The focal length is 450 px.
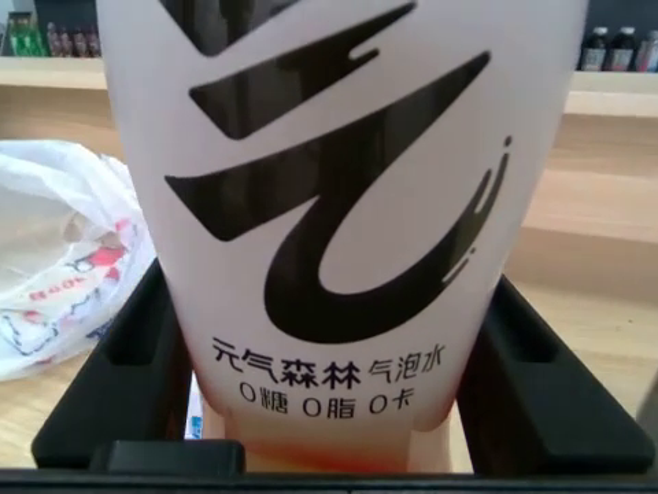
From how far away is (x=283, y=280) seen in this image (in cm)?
6.3

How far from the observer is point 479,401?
89 mm

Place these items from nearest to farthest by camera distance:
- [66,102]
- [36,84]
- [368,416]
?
[368,416]
[36,84]
[66,102]

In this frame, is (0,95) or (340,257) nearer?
(340,257)

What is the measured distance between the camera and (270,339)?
0.069 m

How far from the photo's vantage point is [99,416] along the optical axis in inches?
2.56

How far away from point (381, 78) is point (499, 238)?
3.2 cm

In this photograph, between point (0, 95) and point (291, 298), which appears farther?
point (0, 95)

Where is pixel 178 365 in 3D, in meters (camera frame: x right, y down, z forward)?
(-0.029, 0.023, 0.084)

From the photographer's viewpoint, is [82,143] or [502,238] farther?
[82,143]

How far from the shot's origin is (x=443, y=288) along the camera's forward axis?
68mm

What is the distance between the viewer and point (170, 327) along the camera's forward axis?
0.084 metres

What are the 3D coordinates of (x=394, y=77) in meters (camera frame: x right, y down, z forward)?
(0.007, -0.019, 0.050)

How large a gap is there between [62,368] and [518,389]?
1.165 ft

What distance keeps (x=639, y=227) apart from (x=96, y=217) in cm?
60.6

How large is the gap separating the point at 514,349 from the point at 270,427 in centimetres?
4.8

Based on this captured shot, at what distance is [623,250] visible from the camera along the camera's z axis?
20.30 inches

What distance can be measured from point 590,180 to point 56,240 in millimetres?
605

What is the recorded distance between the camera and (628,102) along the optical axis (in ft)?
1.299

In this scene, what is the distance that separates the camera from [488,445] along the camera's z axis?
8.5 centimetres

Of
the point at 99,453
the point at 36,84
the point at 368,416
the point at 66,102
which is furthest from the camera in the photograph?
the point at 66,102

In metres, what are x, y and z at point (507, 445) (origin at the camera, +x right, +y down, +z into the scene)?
(0.029, 0.033, 0.078)

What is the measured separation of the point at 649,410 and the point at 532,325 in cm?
24.8
